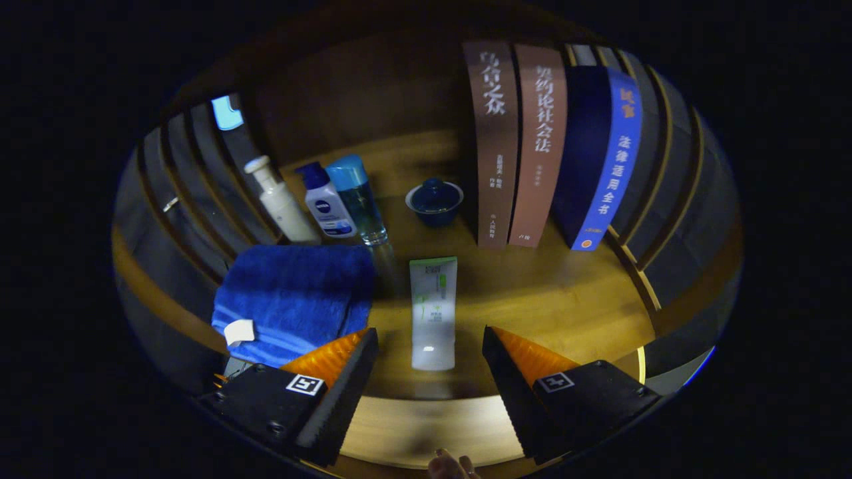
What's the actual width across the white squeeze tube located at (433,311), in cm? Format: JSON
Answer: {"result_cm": 4.2}
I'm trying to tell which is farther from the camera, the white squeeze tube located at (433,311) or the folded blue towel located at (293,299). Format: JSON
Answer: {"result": "white squeeze tube"}
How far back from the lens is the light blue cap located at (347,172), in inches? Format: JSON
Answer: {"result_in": 7.9}
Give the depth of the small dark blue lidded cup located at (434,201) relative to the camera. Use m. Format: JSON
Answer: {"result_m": 0.267}
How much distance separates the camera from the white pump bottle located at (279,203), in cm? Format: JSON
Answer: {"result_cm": 22.7}
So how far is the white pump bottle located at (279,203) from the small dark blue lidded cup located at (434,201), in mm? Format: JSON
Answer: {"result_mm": 205}
